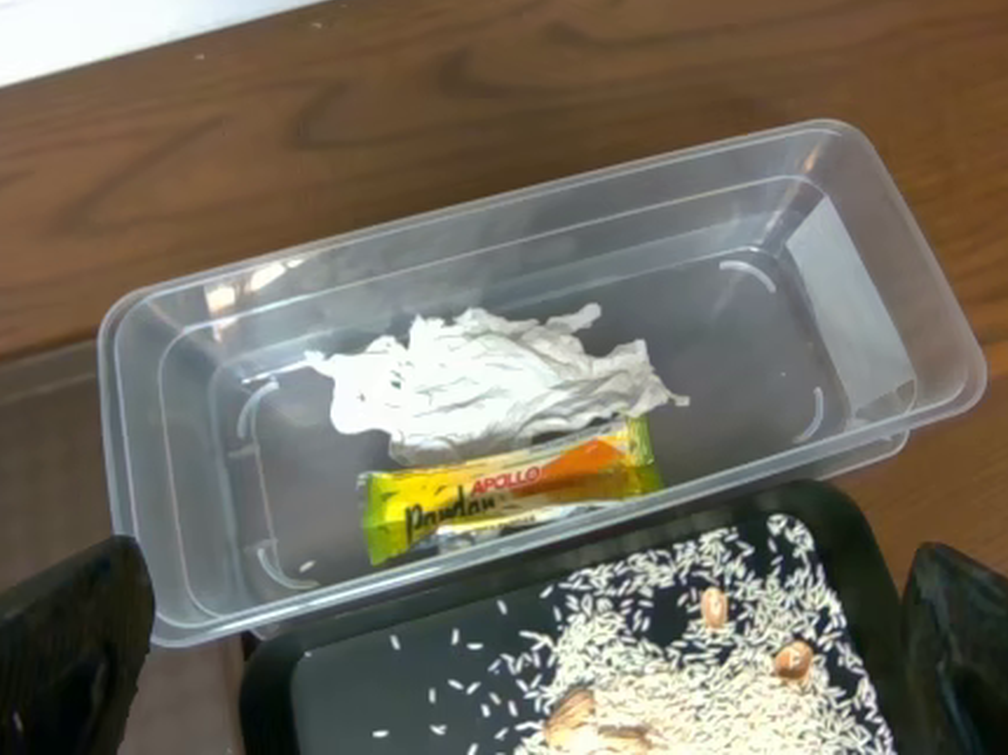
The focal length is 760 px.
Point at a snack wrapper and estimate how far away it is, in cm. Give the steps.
Position in the image: (446, 507)
Endpoints: (364, 520), (653, 459)
Size in the image = sqrt((653 - 364)^2 + (520 - 459)^2) = 295 px
Physical size ≈ 13.5 cm
Distance from the camera = focal length * physical size / size in the image = 760 * 13.5 / 295 = 34.8 cm
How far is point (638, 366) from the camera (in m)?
0.362
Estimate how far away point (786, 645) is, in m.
0.345
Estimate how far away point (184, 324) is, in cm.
31.1
